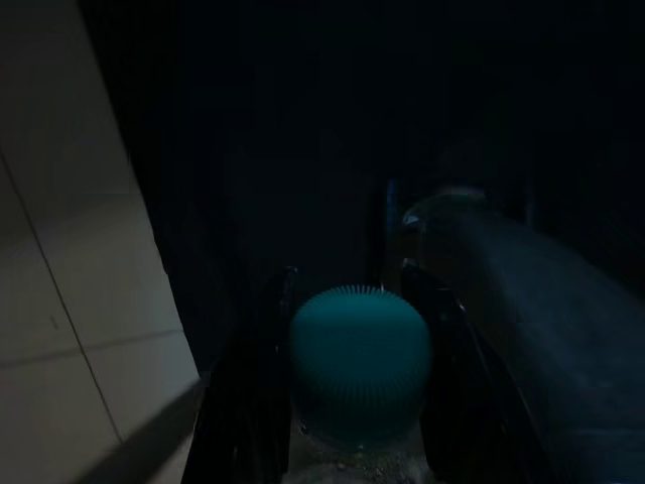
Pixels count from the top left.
[request] Along the viewing direction, how far away is the teal ribbed cap seen at (361, 363)?
Options: 230mm | 107mm | 157mm | 73mm
[reply] 73mm
[request] distance from camera to the point at (449, 325)?
Options: 44mm | 78mm | 247mm | 138mm
[reply] 78mm
[request] How far is the point at (385, 416) from me, looking through this camera?
Options: 72mm | 196mm | 119mm | 44mm
[reply] 72mm
